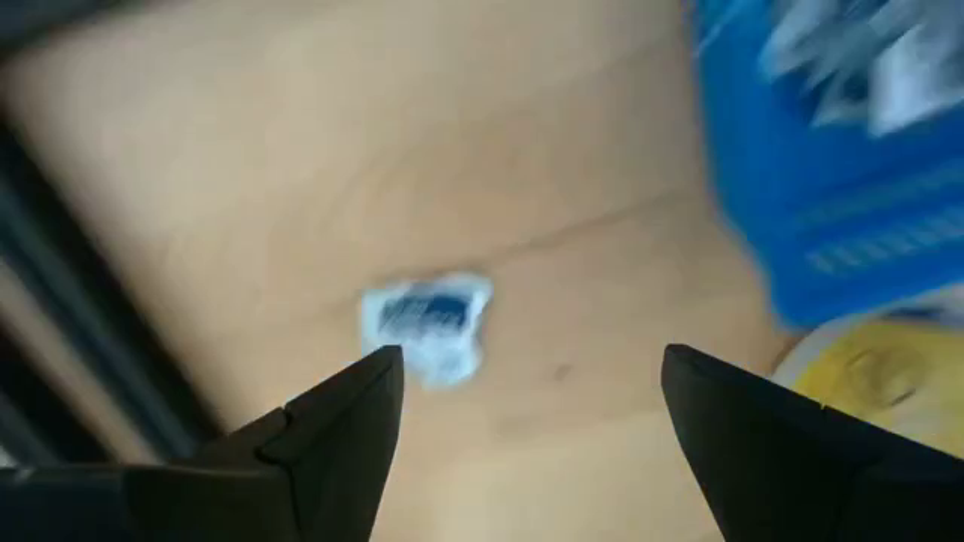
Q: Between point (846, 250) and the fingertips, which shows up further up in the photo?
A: point (846, 250)
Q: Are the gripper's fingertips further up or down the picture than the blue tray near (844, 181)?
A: down
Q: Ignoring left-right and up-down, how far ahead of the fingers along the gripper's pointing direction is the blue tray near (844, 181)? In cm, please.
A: 7.6 cm
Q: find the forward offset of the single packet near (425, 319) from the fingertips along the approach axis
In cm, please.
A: 7.5 cm
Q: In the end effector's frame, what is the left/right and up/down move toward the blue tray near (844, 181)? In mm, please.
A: right by 117 mm; up by 28 mm
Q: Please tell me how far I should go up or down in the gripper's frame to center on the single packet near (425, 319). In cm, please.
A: down by 2.5 cm
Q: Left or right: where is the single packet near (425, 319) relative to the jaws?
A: left
